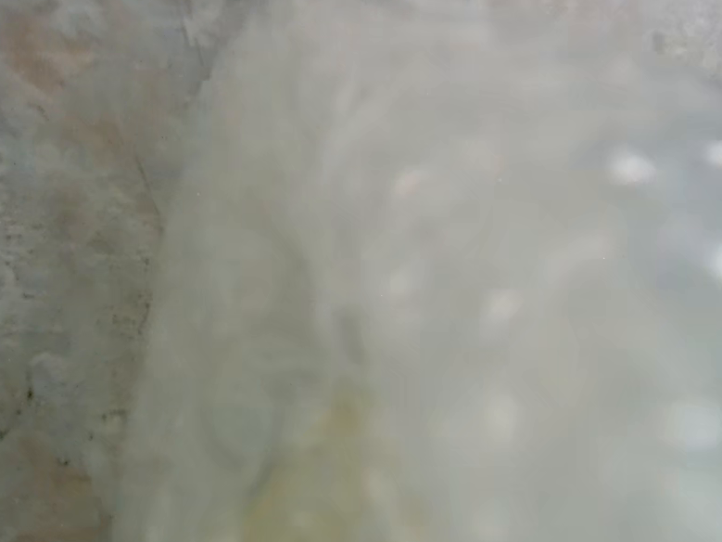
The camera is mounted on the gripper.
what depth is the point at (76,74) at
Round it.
Maybe 8 centimeters.
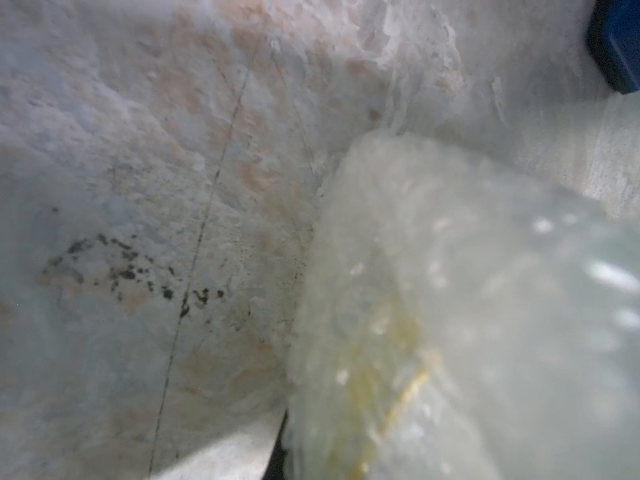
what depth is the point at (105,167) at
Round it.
Maybe 8 centimeters.
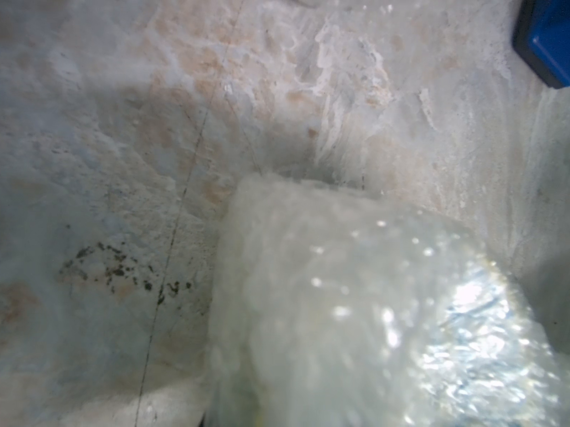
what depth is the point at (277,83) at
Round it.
Maybe 11 centimeters.
